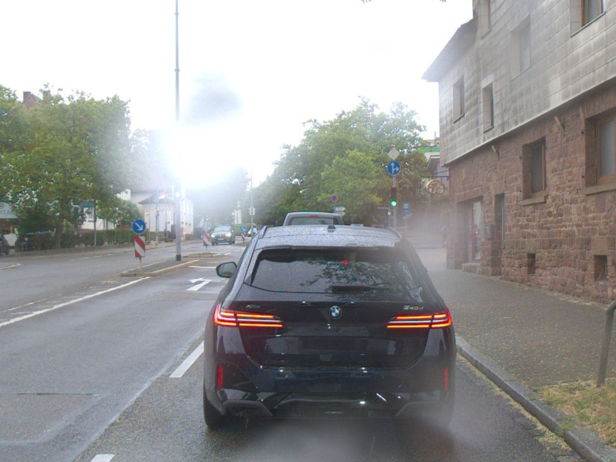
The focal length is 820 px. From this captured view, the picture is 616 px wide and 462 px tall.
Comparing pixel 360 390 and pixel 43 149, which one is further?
pixel 43 149

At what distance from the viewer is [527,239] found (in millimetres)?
18383

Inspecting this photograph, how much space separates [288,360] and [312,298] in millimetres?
421

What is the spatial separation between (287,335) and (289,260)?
0.48 meters

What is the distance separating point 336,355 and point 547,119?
1324cm

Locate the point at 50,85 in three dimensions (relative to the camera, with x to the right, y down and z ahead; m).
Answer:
(-17.53, -9.45, 56.67)

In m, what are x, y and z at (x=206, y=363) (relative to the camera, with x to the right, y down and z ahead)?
(-0.66, 0.83, 5.44)

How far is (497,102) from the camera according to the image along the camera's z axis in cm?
2018

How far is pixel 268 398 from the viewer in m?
5.42

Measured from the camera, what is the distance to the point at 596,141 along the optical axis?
15.0 m

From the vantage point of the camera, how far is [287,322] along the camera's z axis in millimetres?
5404

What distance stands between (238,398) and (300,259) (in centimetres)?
96

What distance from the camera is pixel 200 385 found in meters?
5.44

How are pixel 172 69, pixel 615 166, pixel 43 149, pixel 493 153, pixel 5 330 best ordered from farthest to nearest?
pixel 43 149
pixel 172 69
pixel 493 153
pixel 615 166
pixel 5 330

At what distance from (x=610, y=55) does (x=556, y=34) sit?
2773 mm

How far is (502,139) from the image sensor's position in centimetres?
2081

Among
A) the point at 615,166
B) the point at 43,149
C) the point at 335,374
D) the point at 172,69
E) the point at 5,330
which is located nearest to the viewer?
the point at 335,374

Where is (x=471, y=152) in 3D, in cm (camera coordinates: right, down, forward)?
(479, -218, 2392)

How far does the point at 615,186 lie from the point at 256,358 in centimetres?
996

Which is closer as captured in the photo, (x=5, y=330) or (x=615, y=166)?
(x=5, y=330)

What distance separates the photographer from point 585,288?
14917 millimetres

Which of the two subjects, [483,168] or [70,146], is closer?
[483,168]

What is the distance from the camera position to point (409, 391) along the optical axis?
17.9 ft
